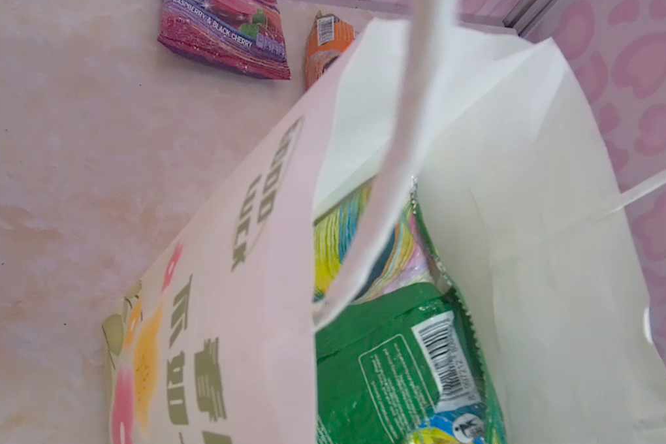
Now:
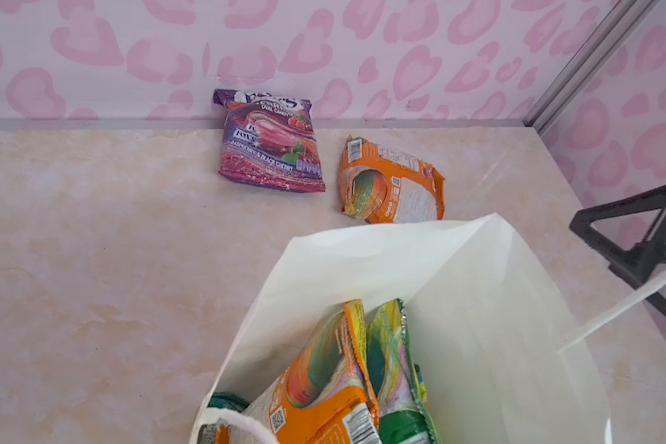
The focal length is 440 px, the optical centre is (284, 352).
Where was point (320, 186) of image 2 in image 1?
[285, 72]
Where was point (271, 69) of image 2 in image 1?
out of view
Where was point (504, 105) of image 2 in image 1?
out of view
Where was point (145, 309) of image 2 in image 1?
[66, 214]
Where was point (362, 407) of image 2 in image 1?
moved
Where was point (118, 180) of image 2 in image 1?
[21, 38]
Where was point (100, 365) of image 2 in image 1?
[9, 285]
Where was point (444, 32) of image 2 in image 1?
out of view
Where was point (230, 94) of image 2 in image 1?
out of view
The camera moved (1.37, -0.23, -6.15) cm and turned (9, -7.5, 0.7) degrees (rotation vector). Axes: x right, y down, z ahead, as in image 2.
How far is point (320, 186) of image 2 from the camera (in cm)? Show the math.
Same point in image 1: (285, 72)
Lens distortion: small, but non-square pixels can throw off triangulation
Depth ≈ 53.9 cm
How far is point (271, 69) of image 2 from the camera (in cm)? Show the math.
Same point in image 1: out of view, so can't triangulate
Depth ≈ 55.5 cm
